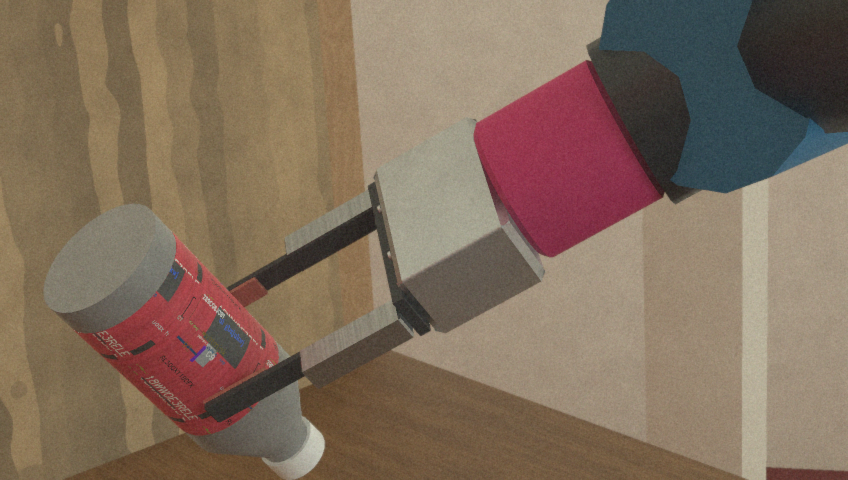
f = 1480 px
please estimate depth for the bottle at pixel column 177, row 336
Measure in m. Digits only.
0.65
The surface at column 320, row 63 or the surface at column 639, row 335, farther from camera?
surface at column 639, row 335
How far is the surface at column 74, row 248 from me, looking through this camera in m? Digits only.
0.67
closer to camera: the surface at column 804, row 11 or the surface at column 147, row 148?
surface at column 804, row 11
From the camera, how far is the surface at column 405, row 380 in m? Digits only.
1.42
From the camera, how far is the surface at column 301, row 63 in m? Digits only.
1.35
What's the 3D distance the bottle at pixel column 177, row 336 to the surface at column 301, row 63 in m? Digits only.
0.72
